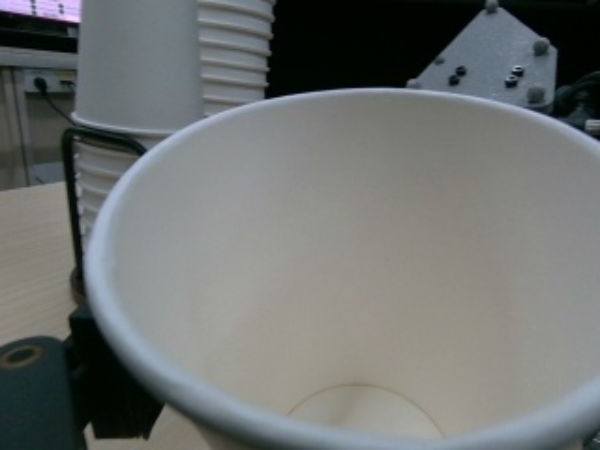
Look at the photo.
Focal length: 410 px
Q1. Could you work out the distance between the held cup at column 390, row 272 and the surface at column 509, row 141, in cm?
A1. I'd say 6cm.

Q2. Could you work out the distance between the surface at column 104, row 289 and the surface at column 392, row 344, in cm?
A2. I'd say 12cm.

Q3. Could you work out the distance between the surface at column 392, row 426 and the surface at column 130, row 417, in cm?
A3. I'd say 10cm.

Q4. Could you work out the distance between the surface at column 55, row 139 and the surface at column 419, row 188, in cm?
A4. I'd say 184cm.

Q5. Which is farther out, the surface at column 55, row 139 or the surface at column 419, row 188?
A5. The surface at column 55, row 139 sits farther back.

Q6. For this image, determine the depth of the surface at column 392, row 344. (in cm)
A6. The surface at column 392, row 344 sits about 15cm away.

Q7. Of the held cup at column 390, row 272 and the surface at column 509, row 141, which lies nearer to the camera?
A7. The surface at column 509, row 141, it seems.

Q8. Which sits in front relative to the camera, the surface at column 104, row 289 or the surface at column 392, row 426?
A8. That's the surface at column 104, row 289.

